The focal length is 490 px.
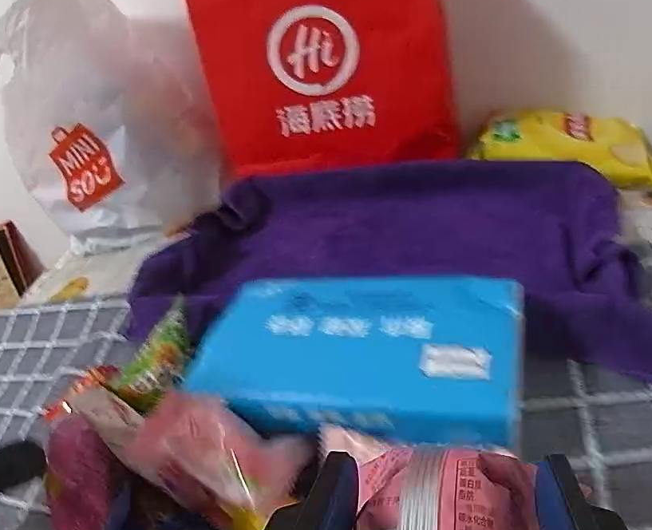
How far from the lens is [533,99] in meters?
0.479

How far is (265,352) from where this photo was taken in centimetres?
22.5

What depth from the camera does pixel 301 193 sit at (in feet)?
1.581

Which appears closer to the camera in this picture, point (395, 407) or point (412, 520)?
point (412, 520)

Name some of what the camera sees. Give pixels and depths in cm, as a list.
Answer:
- yellow chip bag (566, 141): 40.9 cm
- blue box (358, 357): 20.6 cm
- white Miniso plastic bag (71, 117): 45.0 cm
- purple towel (406, 229): 39.8 cm
- red paper bag (326, 53): 41.2 cm

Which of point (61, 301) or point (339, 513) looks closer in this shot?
point (339, 513)

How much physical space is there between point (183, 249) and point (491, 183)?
0.870ft

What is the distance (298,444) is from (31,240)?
2.735ft

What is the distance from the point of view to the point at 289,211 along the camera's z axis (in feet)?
1.582

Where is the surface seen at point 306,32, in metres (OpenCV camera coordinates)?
(-0.028, -0.207, 0.406)

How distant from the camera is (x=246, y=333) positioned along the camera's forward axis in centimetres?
24.0

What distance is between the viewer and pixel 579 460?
0.189 meters

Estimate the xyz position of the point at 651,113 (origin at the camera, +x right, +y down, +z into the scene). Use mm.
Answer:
(344, -184, 441)

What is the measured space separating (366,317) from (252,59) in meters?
0.317

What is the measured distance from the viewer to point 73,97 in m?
0.434

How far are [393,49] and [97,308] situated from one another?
0.340m

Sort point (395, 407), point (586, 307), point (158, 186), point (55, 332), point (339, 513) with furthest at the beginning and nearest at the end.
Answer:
point (158, 186) → point (55, 332) → point (586, 307) → point (395, 407) → point (339, 513)

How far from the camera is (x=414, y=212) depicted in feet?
1.366
